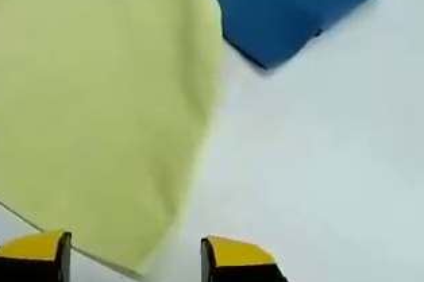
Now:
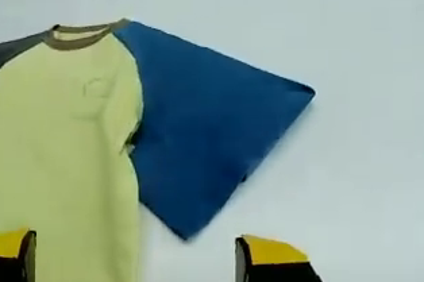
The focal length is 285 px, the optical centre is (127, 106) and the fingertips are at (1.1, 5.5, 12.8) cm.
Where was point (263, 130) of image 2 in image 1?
[335, 1]
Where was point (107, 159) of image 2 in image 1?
out of view
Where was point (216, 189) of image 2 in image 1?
[292, 35]
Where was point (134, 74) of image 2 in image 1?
out of view
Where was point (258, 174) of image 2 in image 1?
[330, 35]
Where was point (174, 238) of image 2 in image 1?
[254, 67]
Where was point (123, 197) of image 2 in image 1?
[204, 20]
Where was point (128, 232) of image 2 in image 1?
[210, 51]
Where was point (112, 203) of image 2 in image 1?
[191, 26]
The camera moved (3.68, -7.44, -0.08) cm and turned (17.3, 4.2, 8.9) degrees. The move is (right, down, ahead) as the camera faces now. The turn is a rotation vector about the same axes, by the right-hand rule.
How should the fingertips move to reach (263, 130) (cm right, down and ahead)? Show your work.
In image 1: (335, 1)
Lens distortion: too large to triangulate
Estimated depth ≈ 21.9 cm
Right of the camera ≈ 11.4 cm
Down from the camera ≈ 2.0 cm
From the fingertips = (right, down, depth) − fingertips = (11.4, 2.0, 21.9) − (1.1, 5.5, 12.8) = (10.3, -3.5, 9.1) cm
Between the fingers? no
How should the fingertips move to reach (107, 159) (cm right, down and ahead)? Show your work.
In image 1: out of view, so can't triangulate
Estimated depth ≈ 23.7 cm
Right of the camera = (x − centre x) × depth / focal length = (107 − 127) × 23.7 / 285 = -1.7 cm
Down from the camera = (y − centre y) × depth / focal length = (159 − 106) × 23.7 / 285 = 4.4 cm
From the fingertips = (right, down, depth) − fingertips = (-1.7, 4.4, 23.7) − (1.1, 5.5, 12.8) = (-2.8, -1.1, 10.9) cm
Between the fingers? no
